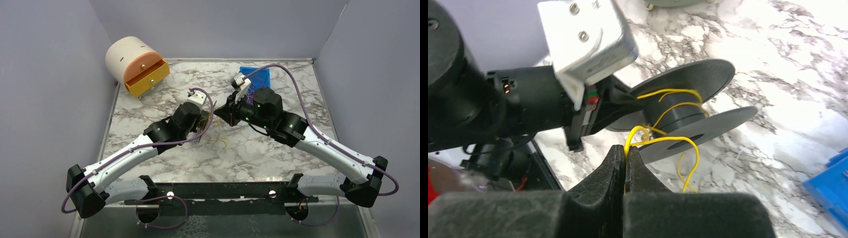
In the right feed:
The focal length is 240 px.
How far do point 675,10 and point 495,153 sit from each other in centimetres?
52.0

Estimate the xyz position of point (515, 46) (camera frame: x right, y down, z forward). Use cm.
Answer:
(-33.3, -19.7, 63.3)

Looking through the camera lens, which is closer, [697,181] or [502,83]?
[502,83]

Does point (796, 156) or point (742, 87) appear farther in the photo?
point (742, 87)

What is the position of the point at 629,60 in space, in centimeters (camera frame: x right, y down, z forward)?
(-0.5, -3.6, 14.5)

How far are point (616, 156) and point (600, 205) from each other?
0.216 ft

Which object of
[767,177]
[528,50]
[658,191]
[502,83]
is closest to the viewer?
[658,191]

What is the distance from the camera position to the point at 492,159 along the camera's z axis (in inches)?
16.12

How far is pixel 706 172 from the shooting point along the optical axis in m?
0.426

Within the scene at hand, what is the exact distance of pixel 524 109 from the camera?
180mm

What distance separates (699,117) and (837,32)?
0.399m

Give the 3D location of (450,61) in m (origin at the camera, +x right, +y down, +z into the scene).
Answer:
(-0.084, -0.026, 0.104)

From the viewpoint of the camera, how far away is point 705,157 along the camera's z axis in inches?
17.16

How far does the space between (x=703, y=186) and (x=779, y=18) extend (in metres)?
0.404

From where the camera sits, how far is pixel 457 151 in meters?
0.374

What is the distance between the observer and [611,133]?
1.665ft

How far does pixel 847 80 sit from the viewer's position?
42.6 centimetres

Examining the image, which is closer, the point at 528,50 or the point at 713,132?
the point at 713,132

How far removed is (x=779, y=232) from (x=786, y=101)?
231 millimetres

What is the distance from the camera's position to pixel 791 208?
0.371 metres

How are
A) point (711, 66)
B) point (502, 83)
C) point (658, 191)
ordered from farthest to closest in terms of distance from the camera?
point (711, 66) > point (502, 83) > point (658, 191)

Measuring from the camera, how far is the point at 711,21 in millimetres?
557

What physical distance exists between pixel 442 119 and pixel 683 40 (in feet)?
1.691
